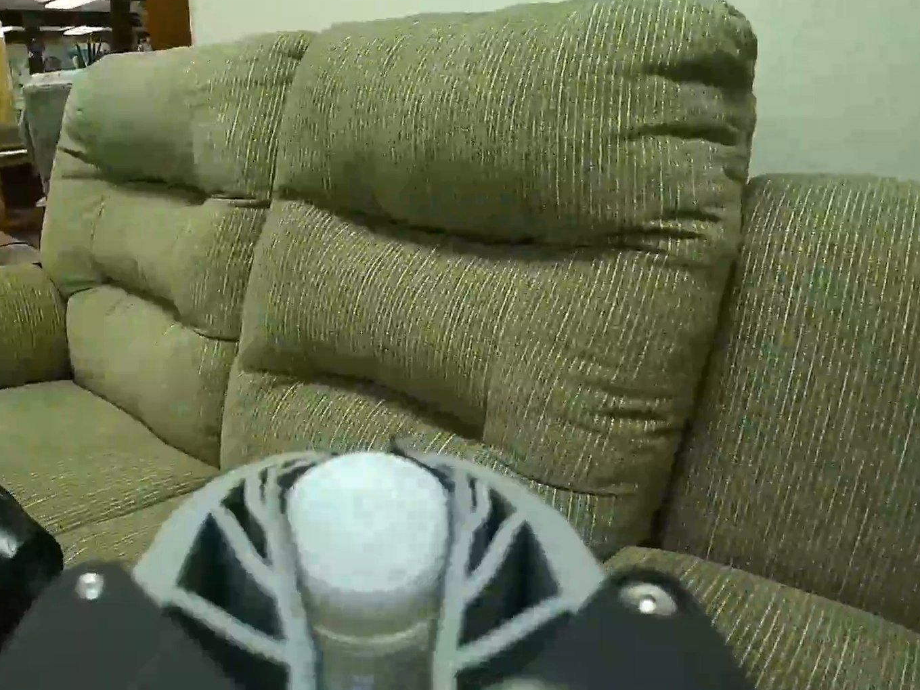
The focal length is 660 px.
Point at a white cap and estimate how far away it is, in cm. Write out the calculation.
Position in the image: (370, 524)
Opposite edges: (361, 453), (379, 633)
Apparent size = √((379 − 361)² + (633 − 453)²) = 181 px
Actual size ≈ 2.8 cm
Distance from the camera = focal length × actual size ÷ apparent size = 660 × 2.8 ÷ 181 = 10.2 cm
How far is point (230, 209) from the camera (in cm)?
97.9
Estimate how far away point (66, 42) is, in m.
4.973
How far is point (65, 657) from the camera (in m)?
0.066
